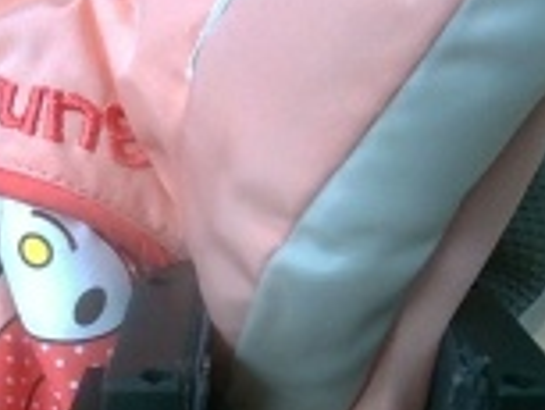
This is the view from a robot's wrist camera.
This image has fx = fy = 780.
If you stretched a string from the glove at column 311, row 62 straight to point column 293, row 351, how long would it be, in centimetres? A rough figure will do. Just the number.
3
Estimate the camera's range to the glove at column 311, row 62. (in centimetres) A rough figure will do. Just the number.
7
How far away does point column 19, row 69 sit from the point where this was shot, in centimetres? A rough figure will do. Just the number.
10
What's the camera depth reading for point column 365, row 80, in centimetres? A rough figure will do. Just the number.
7
What's the camera depth reading for point column 390, row 358, in centimetres? A rough figure will do. Just the number.
9
Where along the depth axis is point column 479, row 322, counting from the camera, in centimetres? A rough figure will do. Just the number.
9
Tell me the distance from the viewpoint to point column 272, row 165. (in centimetres) A rough figure will do. Just the number.
8
distance from camera to point column 293, row 351, in centimetres? A rough figure will do. Just the number.
8
